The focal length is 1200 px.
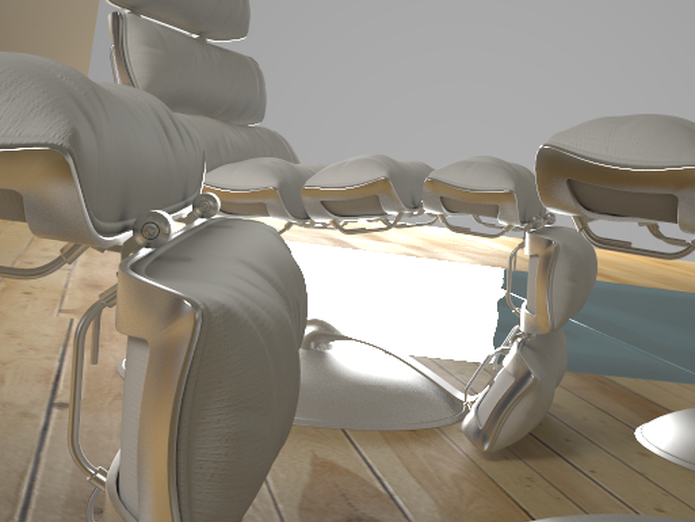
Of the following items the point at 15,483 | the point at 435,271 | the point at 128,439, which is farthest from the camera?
the point at 435,271

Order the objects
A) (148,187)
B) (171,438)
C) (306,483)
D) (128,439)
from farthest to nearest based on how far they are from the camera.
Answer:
(306,483), (148,187), (128,439), (171,438)

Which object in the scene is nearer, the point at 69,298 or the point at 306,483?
the point at 306,483

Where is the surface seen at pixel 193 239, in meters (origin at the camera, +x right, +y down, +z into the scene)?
(-0.10, -0.01, 0.80)

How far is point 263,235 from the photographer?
0.96 metres

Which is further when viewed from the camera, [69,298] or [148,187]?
[69,298]

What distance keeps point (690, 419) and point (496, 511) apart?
0.60 metres

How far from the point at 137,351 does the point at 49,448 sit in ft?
2.89

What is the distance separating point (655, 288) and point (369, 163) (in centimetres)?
368

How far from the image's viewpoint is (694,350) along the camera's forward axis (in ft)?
10.1

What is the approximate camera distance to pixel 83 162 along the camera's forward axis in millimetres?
537

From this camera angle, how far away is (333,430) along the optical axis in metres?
1.65

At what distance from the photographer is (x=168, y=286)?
536 millimetres

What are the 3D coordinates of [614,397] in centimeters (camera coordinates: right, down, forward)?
(49, 25, 220)

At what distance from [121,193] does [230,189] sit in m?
1.01

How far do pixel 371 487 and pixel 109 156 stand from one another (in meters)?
0.86

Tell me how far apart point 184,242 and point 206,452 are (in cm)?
26

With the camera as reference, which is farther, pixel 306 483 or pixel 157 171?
pixel 306 483

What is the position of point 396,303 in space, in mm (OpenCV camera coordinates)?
(131, 110, 3202)

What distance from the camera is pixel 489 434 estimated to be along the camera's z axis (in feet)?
5.16

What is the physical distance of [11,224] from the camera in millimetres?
3860

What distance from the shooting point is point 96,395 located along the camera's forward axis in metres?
1.67

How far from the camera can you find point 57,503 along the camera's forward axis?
120 centimetres
